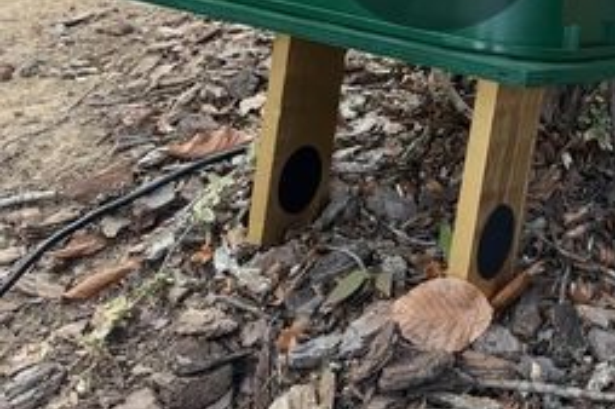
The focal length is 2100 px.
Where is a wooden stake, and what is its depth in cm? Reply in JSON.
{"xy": [495, 182], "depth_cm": 168.7}
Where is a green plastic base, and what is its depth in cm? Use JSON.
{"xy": [403, 44], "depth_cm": 162.6}
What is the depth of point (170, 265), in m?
1.868
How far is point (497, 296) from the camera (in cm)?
171.5
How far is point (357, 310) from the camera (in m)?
1.735
